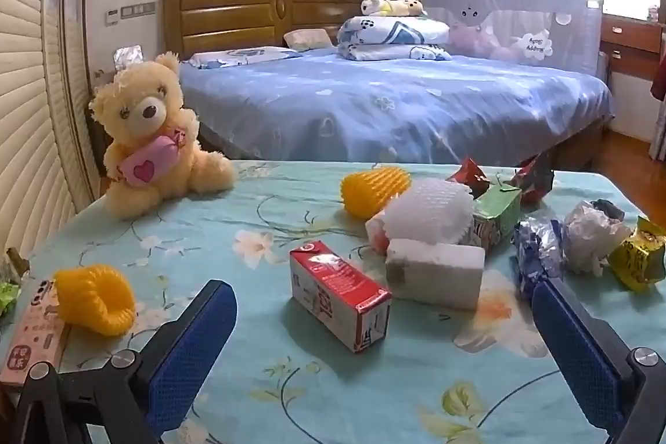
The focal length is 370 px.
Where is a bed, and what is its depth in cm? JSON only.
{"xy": [392, 101], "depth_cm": 79.2}
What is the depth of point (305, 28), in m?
2.357
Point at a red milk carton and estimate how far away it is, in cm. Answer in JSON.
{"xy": [340, 294], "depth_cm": 26.6}
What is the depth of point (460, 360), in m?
0.256
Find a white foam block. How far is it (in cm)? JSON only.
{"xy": [436, 273], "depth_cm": 30.3}
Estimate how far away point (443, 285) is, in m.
0.305
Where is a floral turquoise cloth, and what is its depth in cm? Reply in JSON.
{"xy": [381, 421], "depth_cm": 20.9}
